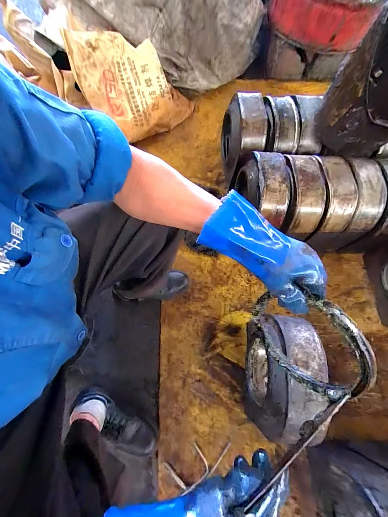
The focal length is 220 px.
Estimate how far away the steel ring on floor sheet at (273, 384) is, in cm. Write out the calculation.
Endpoints: (287, 316), (287, 445)
Actual size ≈ 35.4 cm
Size in pixels = 445 − 316 = 129 px
Distance from the camera = focal length × actual size ÷ size in pixels = 220 × 35.4 ÷ 129 = 60.4 cm
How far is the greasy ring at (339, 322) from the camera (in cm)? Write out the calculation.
Endpoints: (266, 291), (362, 393)
Actual size ≈ 23.8 cm
Size in pixels = √((362 − 266)² + (393 − 291)²) = 140 px
Distance from the camera = focal length × actual size ÷ size in pixels = 220 × 23.8 ÷ 140 = 37.4 cm
